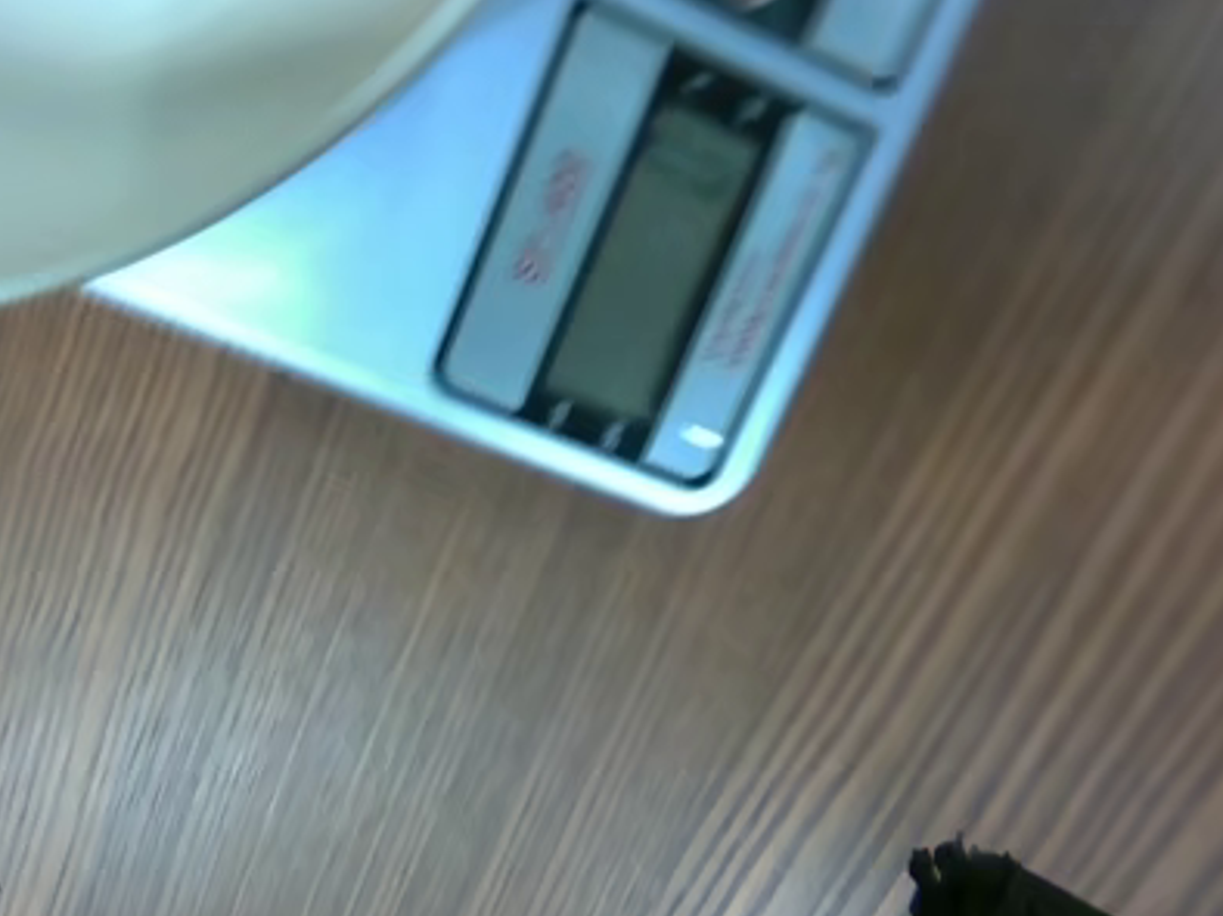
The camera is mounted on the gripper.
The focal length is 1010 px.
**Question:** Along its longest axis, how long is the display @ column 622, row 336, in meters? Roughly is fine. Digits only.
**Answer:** 0.05

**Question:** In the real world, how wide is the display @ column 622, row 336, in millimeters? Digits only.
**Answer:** 19

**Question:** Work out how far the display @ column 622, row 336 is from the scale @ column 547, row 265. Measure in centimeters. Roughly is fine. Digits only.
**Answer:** 2

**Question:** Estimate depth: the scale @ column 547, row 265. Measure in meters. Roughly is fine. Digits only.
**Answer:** 0.17

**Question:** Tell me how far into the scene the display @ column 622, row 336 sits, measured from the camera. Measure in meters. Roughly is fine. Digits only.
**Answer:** 0.17

